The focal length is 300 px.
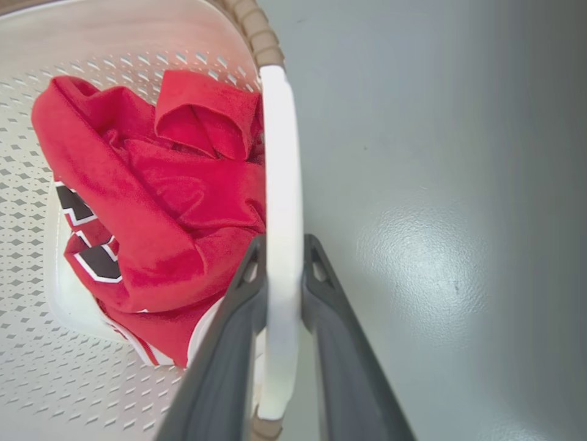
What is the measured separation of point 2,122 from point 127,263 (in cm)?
15.8

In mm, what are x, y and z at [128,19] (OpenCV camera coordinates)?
(-82, -100, 140)

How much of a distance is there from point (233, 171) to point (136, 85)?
87mm

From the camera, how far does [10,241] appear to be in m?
0.24

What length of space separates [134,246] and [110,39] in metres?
0.11

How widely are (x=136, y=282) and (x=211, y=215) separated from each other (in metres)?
0.06

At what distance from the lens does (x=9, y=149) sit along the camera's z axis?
8.59 inches

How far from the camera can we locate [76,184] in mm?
159

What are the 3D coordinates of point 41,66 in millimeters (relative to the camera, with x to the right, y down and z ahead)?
(-153, -94, 167)

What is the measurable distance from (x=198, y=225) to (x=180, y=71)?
84 millimetres

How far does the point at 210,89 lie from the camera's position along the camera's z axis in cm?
15.3

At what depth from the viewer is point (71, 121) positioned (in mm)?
149

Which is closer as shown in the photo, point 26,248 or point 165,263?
point 165,263

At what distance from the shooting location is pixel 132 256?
16.4 cm

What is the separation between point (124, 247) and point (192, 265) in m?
0.04

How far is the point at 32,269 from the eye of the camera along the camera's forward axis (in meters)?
0.25

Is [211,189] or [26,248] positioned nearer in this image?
[211,189]

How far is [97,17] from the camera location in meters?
0.14

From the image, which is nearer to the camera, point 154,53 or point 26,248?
point 154,53

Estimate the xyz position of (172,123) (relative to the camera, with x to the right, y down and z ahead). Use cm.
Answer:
(-6.7, -5.4, 16.2)

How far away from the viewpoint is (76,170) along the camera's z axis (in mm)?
156
